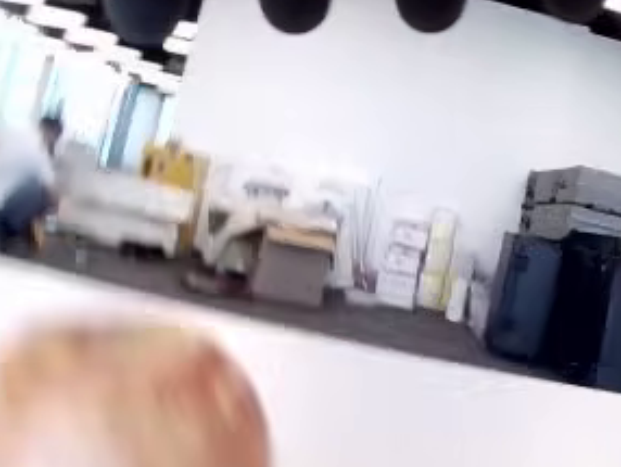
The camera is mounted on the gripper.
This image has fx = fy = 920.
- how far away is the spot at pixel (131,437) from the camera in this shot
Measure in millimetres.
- 172mm.
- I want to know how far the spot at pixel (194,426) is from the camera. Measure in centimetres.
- Roughly 17.8cm.
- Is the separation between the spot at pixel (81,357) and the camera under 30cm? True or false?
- true
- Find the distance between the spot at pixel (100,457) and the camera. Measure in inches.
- That's 6.7in.
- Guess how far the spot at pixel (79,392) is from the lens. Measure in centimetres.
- I'd say 17.5cm.
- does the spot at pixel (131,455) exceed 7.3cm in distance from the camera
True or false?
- true
